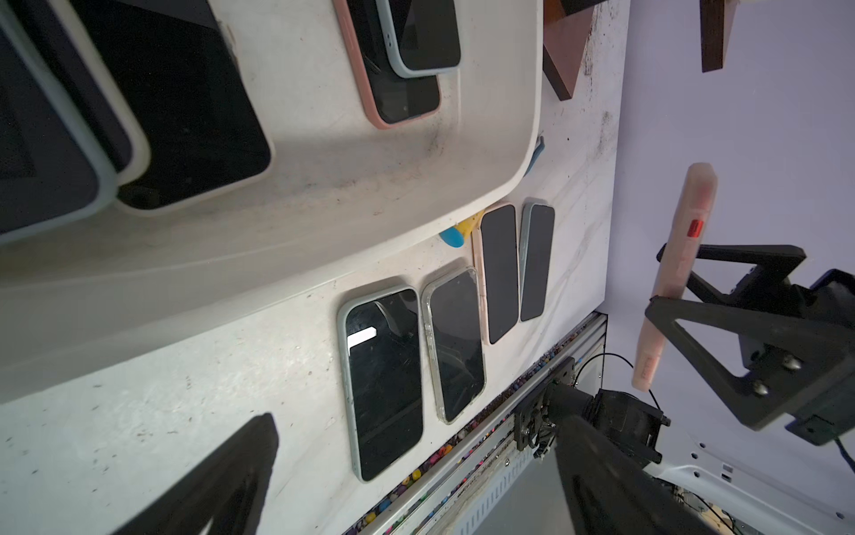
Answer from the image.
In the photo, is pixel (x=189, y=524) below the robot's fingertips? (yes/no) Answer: Yes.
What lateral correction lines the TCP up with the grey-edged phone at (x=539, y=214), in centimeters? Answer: Right: 15.9cm.
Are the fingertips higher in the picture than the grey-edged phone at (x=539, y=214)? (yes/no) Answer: No.
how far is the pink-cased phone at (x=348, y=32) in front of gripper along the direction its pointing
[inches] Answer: 6.9in.
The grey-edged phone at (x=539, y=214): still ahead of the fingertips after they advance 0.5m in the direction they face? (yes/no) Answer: No.
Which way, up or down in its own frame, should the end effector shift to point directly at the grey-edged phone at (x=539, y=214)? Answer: Down.
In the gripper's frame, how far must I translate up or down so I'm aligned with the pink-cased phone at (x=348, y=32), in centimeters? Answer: Up: 12.5cm.
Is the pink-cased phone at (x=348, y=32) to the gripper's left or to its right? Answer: Left.
